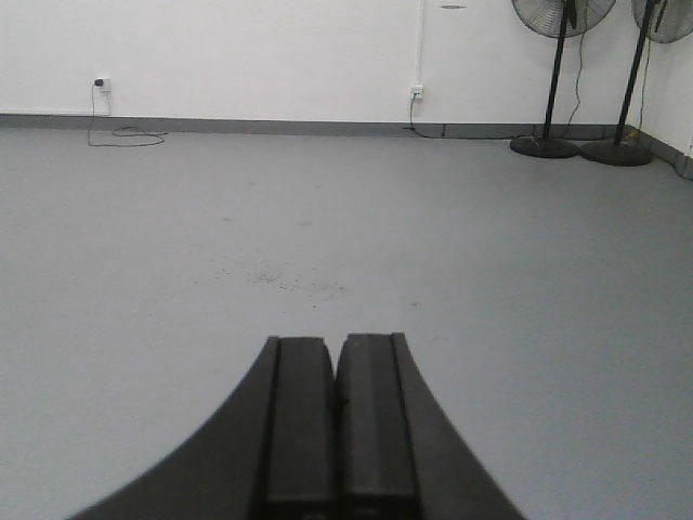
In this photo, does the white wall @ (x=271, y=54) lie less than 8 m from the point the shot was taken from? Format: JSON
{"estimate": true}

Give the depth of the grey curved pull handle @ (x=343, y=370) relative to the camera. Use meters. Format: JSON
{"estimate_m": null}

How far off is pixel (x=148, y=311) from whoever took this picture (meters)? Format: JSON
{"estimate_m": 1.8}

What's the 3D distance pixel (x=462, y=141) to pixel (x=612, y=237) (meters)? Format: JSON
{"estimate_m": 1.4}

